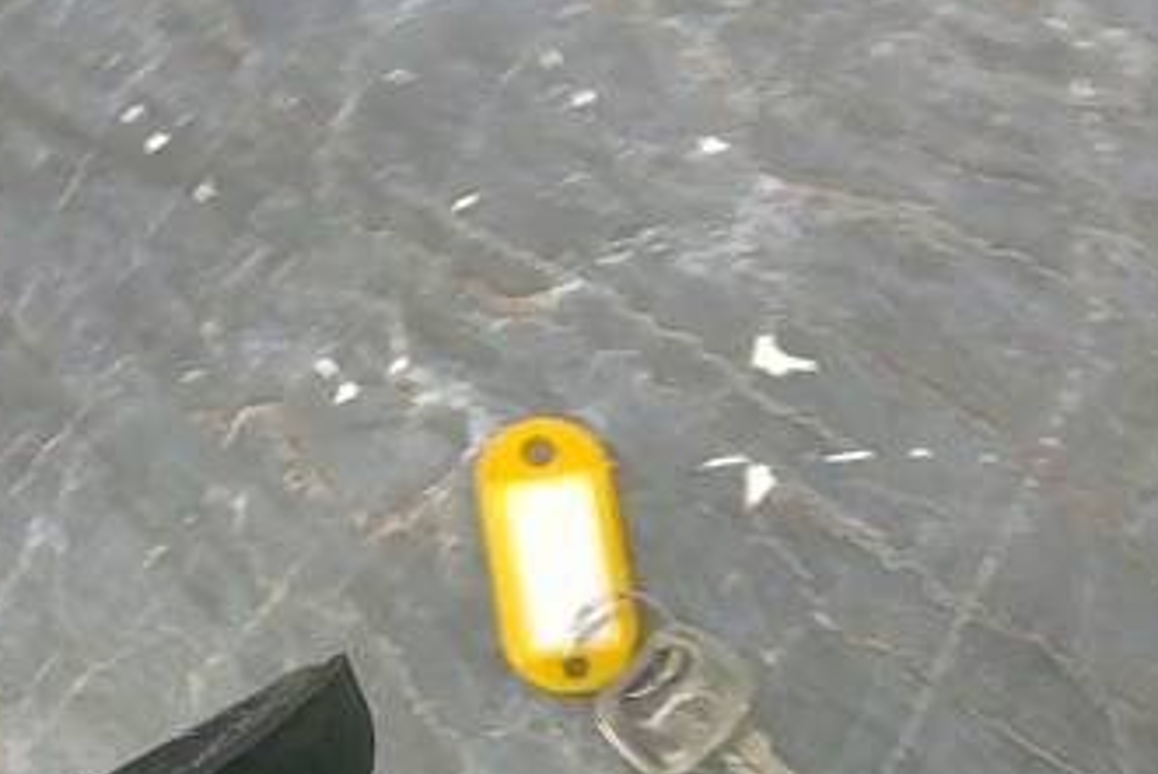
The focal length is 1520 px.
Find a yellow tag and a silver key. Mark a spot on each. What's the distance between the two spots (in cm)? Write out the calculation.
Yellow tag: at (540, 474), depth: about 25.4 cm
Silver key: at (676, 709), depth: about 24.7 cm
Difference in the image plane: about 4.5 cm
Depth difference = 25.4 - 24.7 = 0.7 cm
Straight-line distance = sqrt(difference in the image plane^2 + depth difference^2) = sqrt(4.5^2 + 0.7^2) = 4.6 cm
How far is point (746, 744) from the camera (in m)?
0.247
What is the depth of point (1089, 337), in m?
0.287
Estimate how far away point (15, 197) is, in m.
0.262
